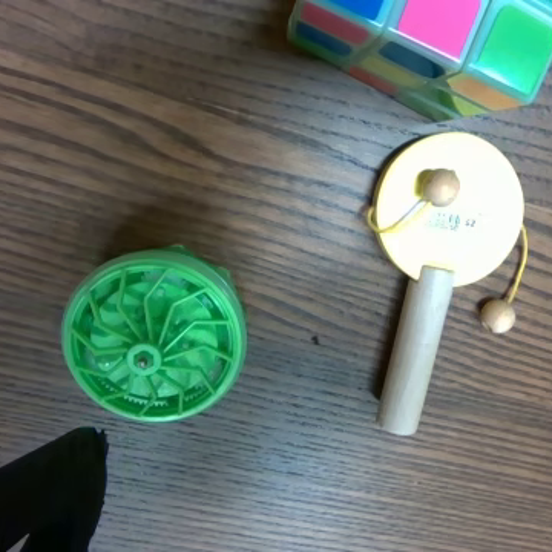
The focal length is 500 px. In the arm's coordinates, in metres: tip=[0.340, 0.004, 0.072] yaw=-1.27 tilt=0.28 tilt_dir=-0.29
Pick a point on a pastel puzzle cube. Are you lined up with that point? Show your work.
Pastel puzzle cube: pixel (453, 54)
Where the gripper would land: (312, 322)
Offset right in the image ≈ 0.025 m
Offset up in the image ≈ 0.077 m
Image right, in the arm's axes = (cos(yaw), sin(yaw)) = (cos(-1.27), sin(-1.27)) = (0.296, -0.955)
Image up, in the arm's axes = (-sin(yaw), cos(yaw)) = (0.955, 0.296)
Move = offset right × image right + offset up × image up = 0.025 × (0.296, -0.955) + 0.077 × (0.955, 0.296) = (0.081, -0.001) m
New position = tip + move = (0.340, 0.004) + (0.081, -0.001) = (0.421, 0.003) m
Distance to move = √(0.081² + (-0.001)²) = 0.081 m
Lined up (within 0.02 m)? 0.081 ≥ 0.02, so no
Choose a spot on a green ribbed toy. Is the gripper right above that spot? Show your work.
Green ribbed toy: pixel (154, 331)
Where the gripper would land: (312, 322)
Offset right in the image ≈ -0.047 m
Offset up in the image ≈ 0.007 m
Image right, in the arm's axes = (cos(yaw), sin(yaw)) = (cos(-1.27), sin(-1.27)) = (0.296, -0.955)
Image up, in the arm's axes = (-sin(yaw), cos(yaw)) = (0.955, 0.296)
Move = offset right × image right + offset up × image up = -0.047 × (0.296, -0.955) + 0.007 × (0.955, 0.296) = (-0.007, 0.047) m
New position = tip + move = (0.340, 0.004) + (-0.007, 0.047) = (0.333, 0.051) m
Distance to move = √((-0.007)² + 0.047²) = 0.048 m
Lined up (within 0.02 m)? 0.048 ≥ 0.02, so no
